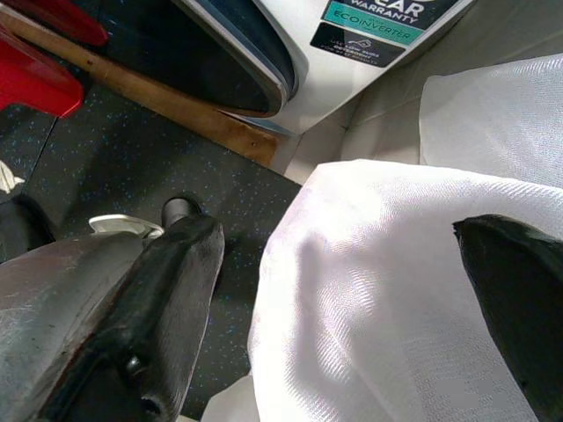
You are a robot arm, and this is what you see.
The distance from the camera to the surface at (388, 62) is 0.218 metres.
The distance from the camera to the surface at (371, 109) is 0.645 metres.
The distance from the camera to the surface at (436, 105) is 0.277 metres.
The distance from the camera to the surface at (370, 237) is 0.192 metres.
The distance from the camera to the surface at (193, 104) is 0.652 metres.
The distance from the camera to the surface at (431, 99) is 0.286 metres.
